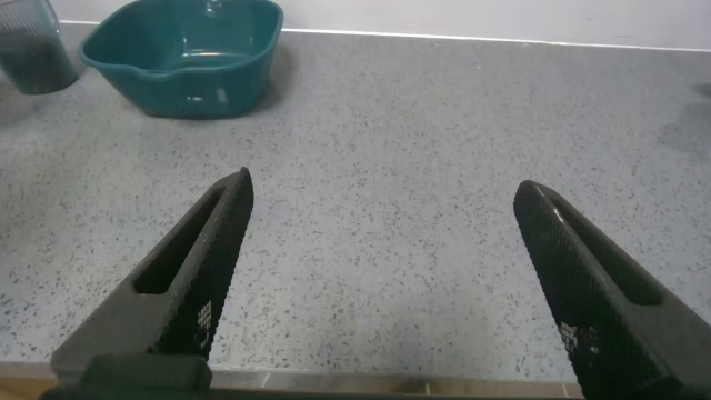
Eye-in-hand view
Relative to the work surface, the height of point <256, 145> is 0 millimeters.
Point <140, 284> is 187 millimeters above the work surface.
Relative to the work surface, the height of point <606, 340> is 183 millimeters.
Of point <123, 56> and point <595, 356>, point <123, 56> is lower.
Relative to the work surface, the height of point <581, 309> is 179 millimeters.
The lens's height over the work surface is 257 millimeters.
